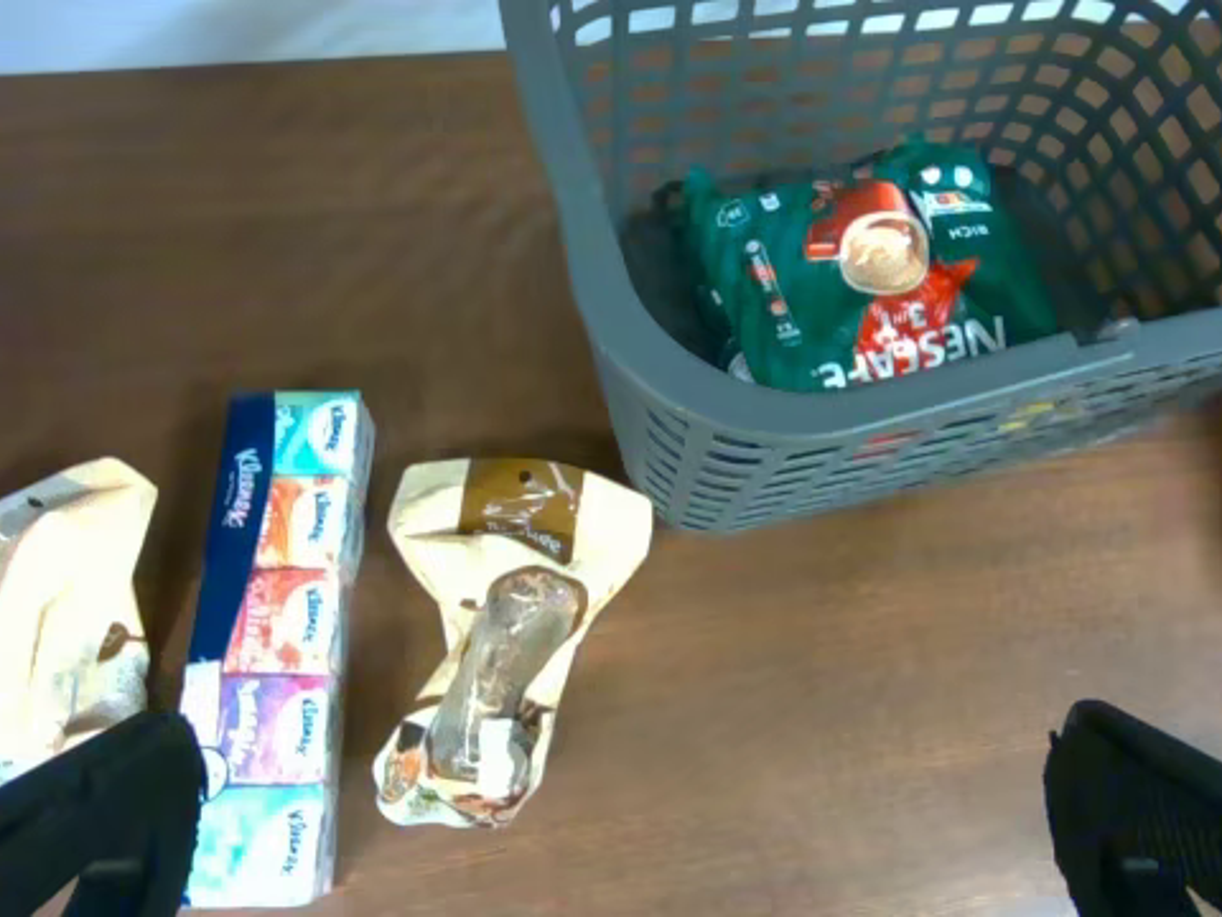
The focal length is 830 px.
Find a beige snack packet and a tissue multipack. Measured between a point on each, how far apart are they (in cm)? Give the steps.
Beige snack packet: at (523, 533), depth ≈ 46.7 cm
Tissue multipack: at (288, 495), depth ≈ 45.0 cm
Difference in the image plane ≈ 12.7 cm
Depth difference = 46.7 − 45.0 = 1.7 cm
Total distance = √(difference in the image plane² + depth difference²) = √(12.7² + 1.7²) = 12.8 cm
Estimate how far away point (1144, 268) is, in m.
0.540
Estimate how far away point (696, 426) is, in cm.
25.2
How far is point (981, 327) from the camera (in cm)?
48.5
